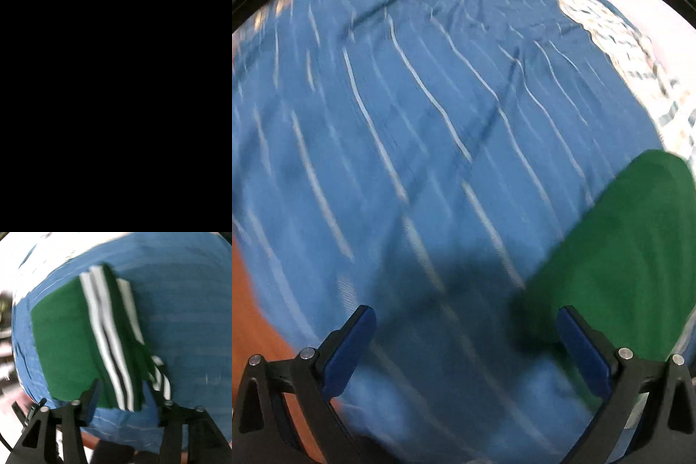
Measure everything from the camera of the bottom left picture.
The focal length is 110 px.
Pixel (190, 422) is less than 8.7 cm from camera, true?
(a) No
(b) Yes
(b) Yes
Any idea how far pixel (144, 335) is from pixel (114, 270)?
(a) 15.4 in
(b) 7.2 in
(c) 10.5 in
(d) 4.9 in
(d) 4.9 in
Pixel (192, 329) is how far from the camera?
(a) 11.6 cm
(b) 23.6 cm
(a) 11.6 cm
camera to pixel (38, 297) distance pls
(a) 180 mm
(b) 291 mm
(b) 291 mm
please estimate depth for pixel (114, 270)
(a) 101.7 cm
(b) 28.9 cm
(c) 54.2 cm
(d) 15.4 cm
(d) 15.4 cm
